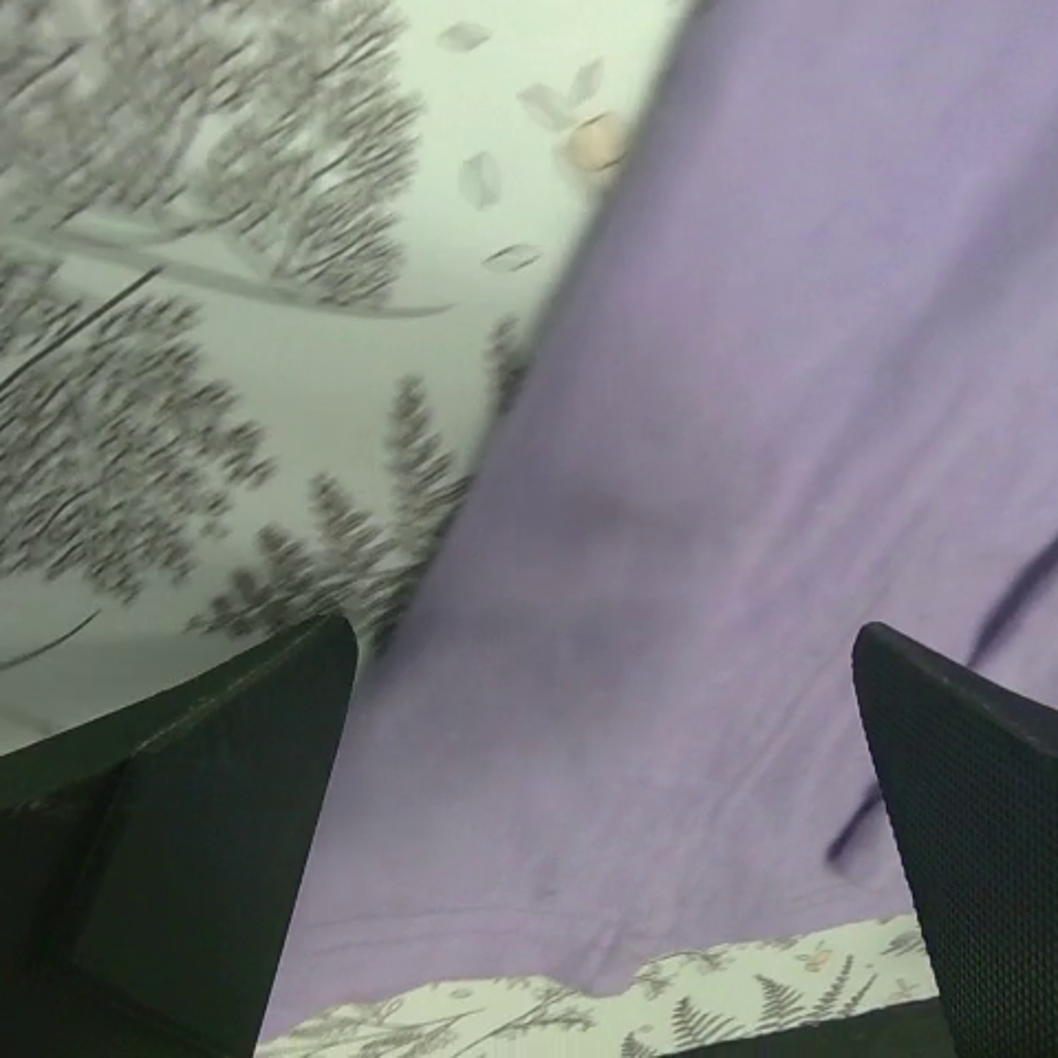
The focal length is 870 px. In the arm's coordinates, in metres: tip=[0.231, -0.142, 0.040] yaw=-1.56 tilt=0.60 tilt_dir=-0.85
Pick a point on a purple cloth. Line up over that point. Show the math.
Purple cloth: at (913, 241)
Where the gripper would land: (545, 582)
Gap right in the image ~ 0.075 m
Gap up in the image ~ 0.059 m
Image right, in the arm's axes = (cos(yaw), sin(yaw)) = (cos(-1.56), sin(-1.56)) = (0.011, -1.000)
Image up, in the arm's axes = (-sin(yaw), cos(yaw)) = (1.000, 0.011)
Move = gap right * image right + gap up * image up = 0.075 * (0.011, -1.000) + 0.059 * (1.000, 0.011) = (0.060, -0.074) m
Goal = tip + move = (0.231, -0.142) + (0.060, -0.074) = (0.291, -0.216) m
Length of the move = sqrt(0.060**2 + (-0.074)**2) = 0.095 m
Already lined up (within 0.02 m)? 0.095 >= 0.02, so no
